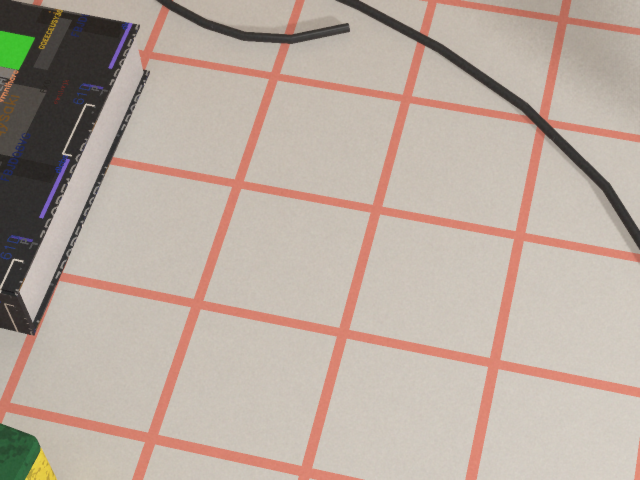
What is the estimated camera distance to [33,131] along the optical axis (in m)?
0.470

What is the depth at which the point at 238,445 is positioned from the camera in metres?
0.433

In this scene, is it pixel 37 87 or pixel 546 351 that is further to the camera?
pixel 37 87

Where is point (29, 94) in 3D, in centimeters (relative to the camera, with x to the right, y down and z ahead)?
(-10.3, -5.1, 47.9)

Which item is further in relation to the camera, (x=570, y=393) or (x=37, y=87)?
(x=37, y=87)

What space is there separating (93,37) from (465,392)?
0.610 feet

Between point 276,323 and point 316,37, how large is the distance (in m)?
0.125

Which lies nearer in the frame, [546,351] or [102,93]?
[546,351]

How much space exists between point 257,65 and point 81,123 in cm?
8.0

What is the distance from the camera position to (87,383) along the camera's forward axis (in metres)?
0.447

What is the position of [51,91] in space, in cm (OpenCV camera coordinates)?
(-9.5, -5.2, 48.0)

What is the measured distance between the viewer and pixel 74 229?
0.479 meters

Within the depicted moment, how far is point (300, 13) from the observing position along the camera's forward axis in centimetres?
53.1

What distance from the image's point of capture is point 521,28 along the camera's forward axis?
0.523 metres

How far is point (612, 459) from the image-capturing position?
426 mm

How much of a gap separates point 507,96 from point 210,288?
133 millimetres

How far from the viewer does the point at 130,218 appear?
482 mm

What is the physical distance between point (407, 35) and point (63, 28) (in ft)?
0.426

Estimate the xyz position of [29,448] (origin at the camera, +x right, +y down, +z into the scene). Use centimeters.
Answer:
(-8.6, 6.2, 40.0)

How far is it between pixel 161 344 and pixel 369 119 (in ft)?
0.384

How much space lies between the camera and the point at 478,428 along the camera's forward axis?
1.422ft
